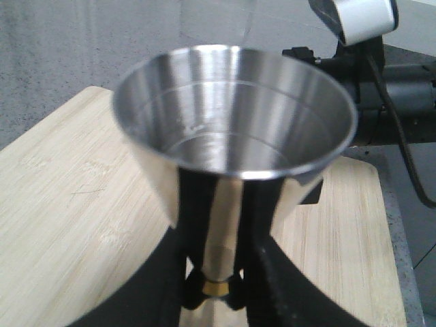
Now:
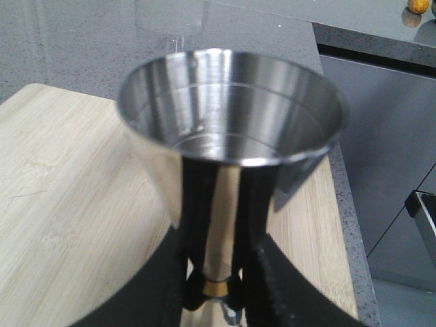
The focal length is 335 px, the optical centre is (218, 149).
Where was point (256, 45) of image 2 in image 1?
hidden
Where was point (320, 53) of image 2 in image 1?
hidden
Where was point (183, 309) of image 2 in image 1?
on the gripper
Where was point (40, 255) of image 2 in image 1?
[99, 251]
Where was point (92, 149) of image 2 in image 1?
hidden
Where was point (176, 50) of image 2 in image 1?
hidden
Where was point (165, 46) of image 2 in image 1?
hidden
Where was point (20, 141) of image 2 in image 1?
[81, 140]
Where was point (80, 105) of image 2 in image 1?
hidden
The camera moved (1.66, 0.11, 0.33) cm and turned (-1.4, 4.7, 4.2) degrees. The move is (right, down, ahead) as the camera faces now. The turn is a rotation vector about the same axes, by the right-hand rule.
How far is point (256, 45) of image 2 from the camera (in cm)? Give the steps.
Match in image 1: hidden, so can't triangulate
Estimated depth ~ 53.2 cm
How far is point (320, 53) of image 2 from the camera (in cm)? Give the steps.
Match in image 1: hidden, so can't triangulate
Estimated depth ~ 72.3 cm
